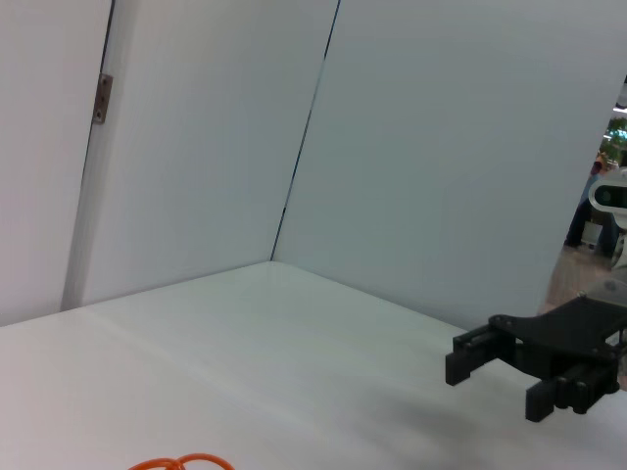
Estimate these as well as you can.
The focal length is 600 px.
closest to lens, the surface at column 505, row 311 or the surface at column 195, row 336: surface at column 195, row 336
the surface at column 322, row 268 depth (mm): 956
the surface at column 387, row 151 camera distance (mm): 894
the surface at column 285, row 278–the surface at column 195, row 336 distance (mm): 297
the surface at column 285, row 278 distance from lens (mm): 887
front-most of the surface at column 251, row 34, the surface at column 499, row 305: surface at column 251, row 34
